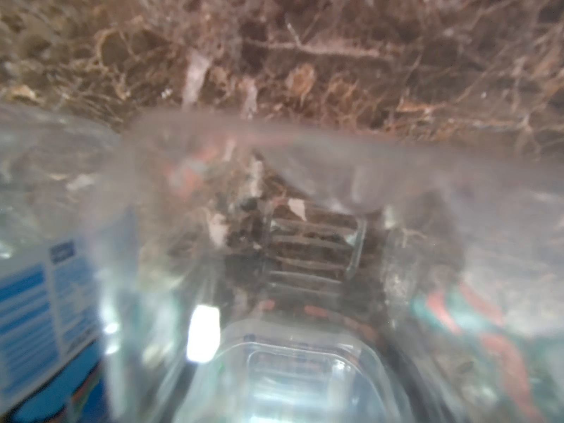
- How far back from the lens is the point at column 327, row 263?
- approximately 85 millimetres
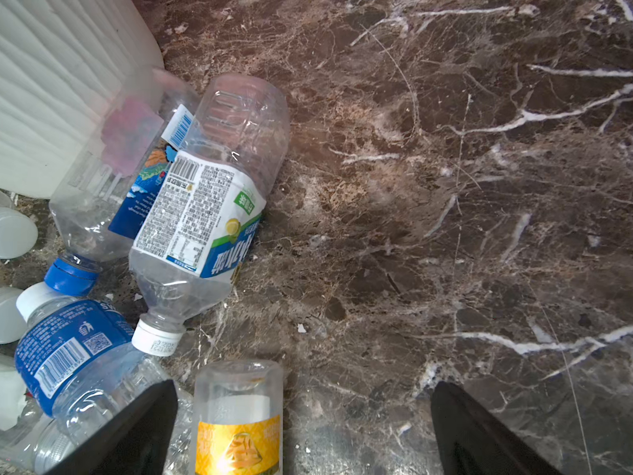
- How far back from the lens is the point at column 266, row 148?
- approximately 200 millimetres
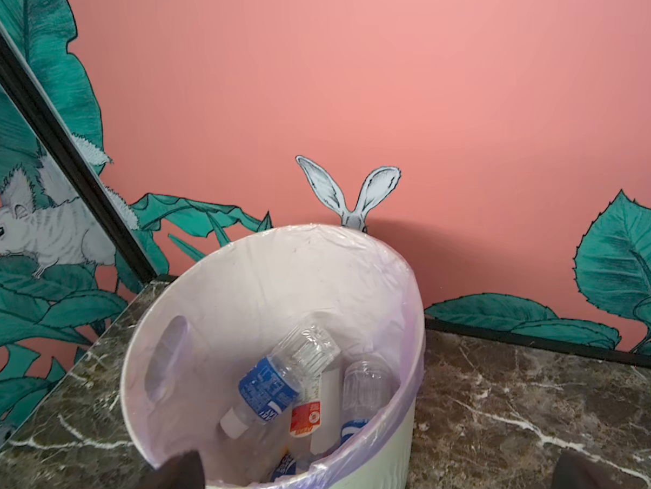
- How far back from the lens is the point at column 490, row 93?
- approximately 422 millimetres
